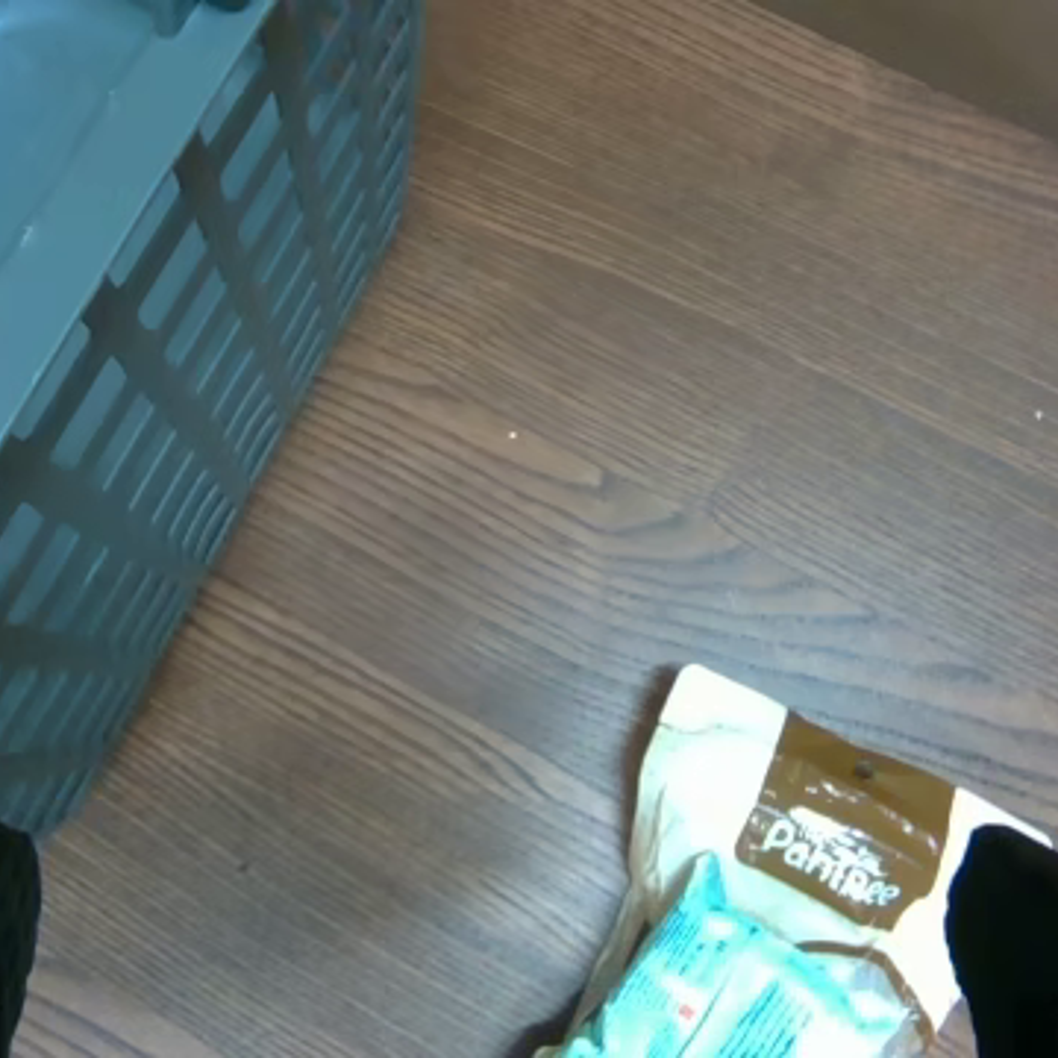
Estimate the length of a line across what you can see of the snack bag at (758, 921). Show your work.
True span ≈ 12.8 cm
Endpoints: (631, 861), (950, 1011)
Span in the image = √((950 - 631)² + (1011 - 861)²) = 353 px
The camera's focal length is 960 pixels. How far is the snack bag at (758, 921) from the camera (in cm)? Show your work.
Distance = focal length × true span / span in the image = 960 × 12.8 / 353 = 34.8 cm
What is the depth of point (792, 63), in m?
0.468
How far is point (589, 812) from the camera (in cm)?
39.4
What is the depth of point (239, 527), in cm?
41.7
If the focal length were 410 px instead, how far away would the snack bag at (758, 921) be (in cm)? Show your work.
Distance = focal length × true span / span in the image = 410 × 12.8 / 353 = 14.9 cm
